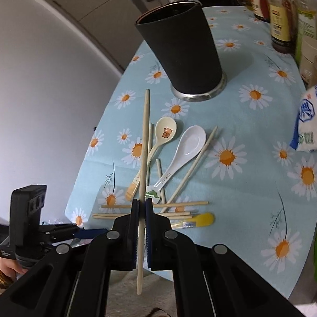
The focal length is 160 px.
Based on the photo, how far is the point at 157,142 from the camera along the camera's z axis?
270 mm

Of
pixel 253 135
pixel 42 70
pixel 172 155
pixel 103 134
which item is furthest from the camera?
pixel 42 70

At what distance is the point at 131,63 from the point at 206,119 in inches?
12.96

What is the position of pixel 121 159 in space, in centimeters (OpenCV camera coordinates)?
(-7.0, 0.2, 30.1)

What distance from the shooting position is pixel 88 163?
339mm

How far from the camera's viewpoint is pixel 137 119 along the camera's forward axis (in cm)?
32.3

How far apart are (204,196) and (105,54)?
1782mm

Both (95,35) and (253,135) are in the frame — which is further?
(95,35)

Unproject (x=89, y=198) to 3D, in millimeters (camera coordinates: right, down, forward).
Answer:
(-140, 83, 300)

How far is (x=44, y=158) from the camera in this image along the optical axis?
1.133 m

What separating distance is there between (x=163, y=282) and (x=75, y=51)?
1771mm

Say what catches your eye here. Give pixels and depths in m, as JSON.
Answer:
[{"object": "cup", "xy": [184, 56], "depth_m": 0.199}, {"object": "chopstick", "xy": [144, 158], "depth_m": 0.132}]

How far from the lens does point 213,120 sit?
25.0 cm

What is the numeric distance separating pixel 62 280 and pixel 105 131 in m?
0.343

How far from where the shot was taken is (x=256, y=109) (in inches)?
8.73

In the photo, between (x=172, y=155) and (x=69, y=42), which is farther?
(x=69, y=42)

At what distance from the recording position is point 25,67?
796 mm

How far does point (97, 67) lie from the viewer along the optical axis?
1.448m
